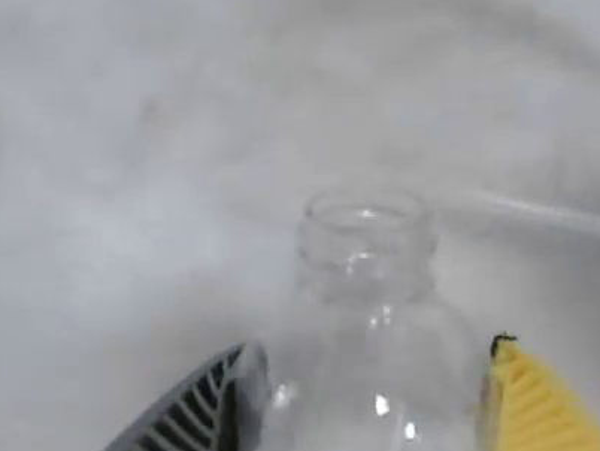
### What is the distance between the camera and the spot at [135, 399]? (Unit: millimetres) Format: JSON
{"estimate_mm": 137}

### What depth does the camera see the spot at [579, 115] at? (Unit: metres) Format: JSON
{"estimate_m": 0.110}

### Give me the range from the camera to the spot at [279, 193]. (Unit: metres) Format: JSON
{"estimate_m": 0.119}

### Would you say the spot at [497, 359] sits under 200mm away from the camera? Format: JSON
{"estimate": true}

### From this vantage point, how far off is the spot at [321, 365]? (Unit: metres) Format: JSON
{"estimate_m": 0.134}

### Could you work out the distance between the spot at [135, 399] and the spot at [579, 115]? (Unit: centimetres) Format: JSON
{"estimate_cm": 9.9}

